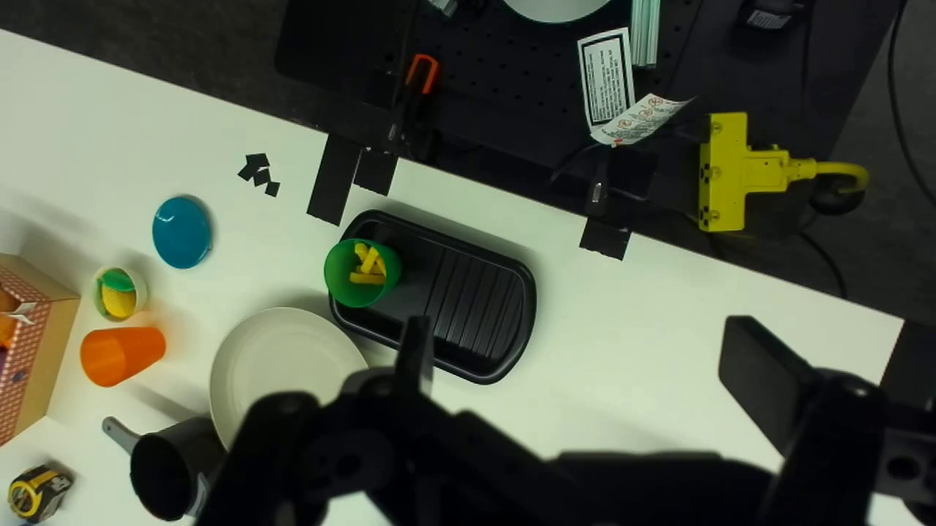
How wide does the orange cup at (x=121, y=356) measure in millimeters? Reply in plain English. To grasp the orange cup at (x=121, y=356), the gripper must open about 69 mm.
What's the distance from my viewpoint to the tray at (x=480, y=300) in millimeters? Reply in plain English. The tray at (x=480, y=300) lies at roughly 637 mm from the camera.
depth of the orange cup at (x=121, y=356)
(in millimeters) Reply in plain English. The orange cup at (x=121, y=356) sits 701 mm from the camera.
